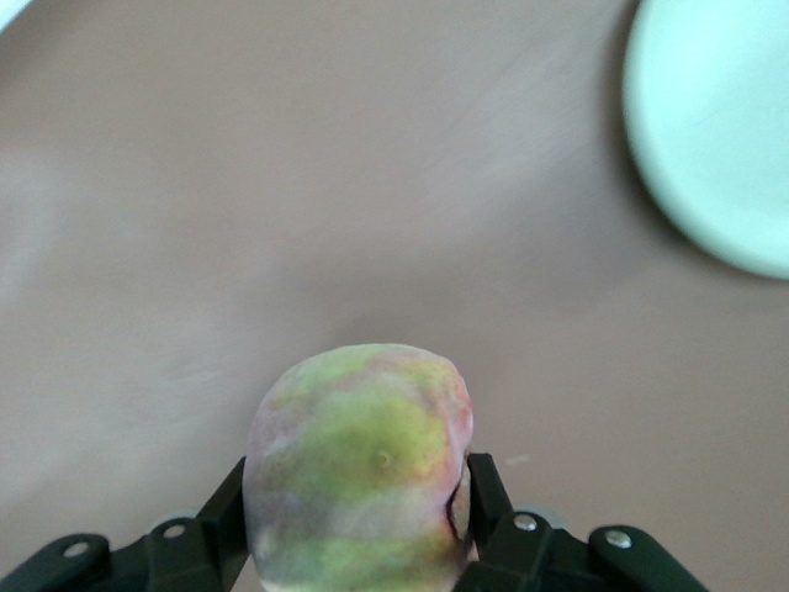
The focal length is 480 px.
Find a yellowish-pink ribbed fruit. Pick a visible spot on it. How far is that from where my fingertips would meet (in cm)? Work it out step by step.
Where the fingertips would meet: at (366, 471), depth ≈ 16.4 cm
Yellowish-pink ribbed fruit: at (358, 474), depth ≈ 11.3 cm
Forward = object depth − fingertip depth = 11.3 − 16.4 = -5.1 cm
Right of the fingertips ≈ 0.1 cm
Down from the fingertips ≈ -1.8 cm
Total distance = √(forward² + right² + down²) = √((-5.1)² + 0.1² + (-1.8)²) = 5.4 cm
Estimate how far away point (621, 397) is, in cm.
30.9
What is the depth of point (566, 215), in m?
0.294
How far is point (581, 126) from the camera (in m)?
0.285
